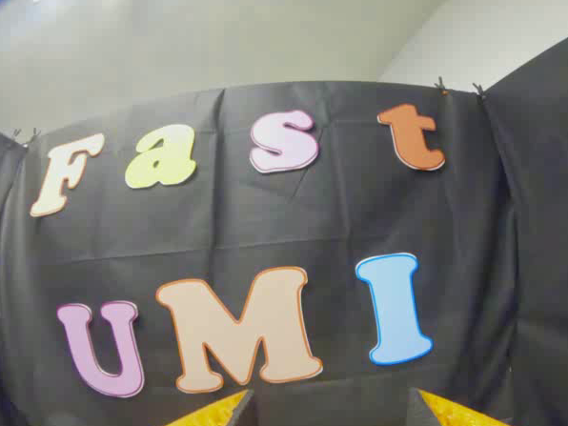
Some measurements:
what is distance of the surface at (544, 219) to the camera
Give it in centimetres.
68.5 centimetres
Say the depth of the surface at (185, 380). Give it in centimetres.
62.6 centimetres
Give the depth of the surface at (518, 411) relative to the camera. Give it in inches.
21.9 inches
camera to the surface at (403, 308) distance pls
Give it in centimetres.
70.5 centimetres
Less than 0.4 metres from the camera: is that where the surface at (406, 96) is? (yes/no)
no
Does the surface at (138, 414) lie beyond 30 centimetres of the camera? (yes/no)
yes
